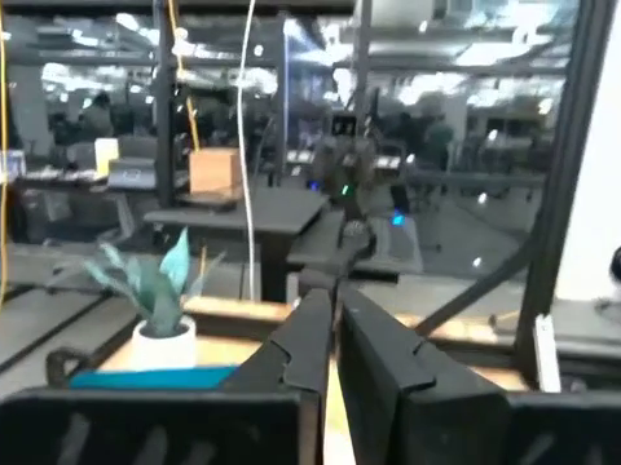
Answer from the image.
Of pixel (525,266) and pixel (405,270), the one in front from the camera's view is pixel (525,266).
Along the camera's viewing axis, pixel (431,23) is 3.42 m out.
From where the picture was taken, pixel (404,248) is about 1.19 m away.
